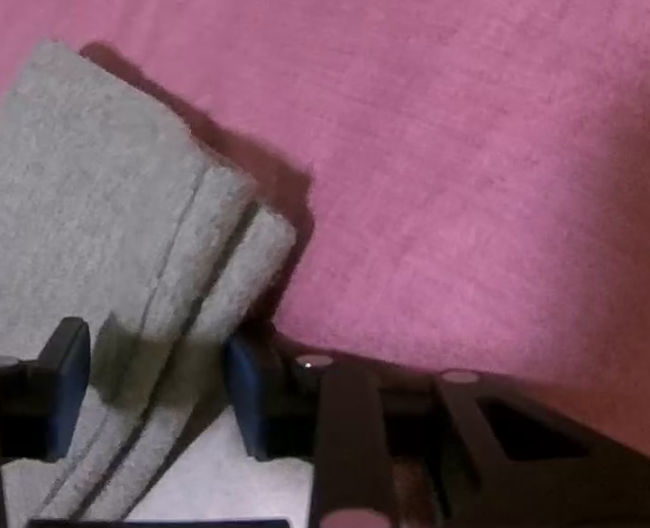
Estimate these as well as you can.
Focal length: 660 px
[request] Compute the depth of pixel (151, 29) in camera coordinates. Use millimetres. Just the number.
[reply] 212
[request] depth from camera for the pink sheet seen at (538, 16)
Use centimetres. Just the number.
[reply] 12.0
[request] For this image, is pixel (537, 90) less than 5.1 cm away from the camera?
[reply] no
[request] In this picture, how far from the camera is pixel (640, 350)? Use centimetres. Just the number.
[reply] 9.3
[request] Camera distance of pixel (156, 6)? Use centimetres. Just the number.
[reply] 21.6
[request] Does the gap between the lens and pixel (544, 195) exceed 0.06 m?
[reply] yes
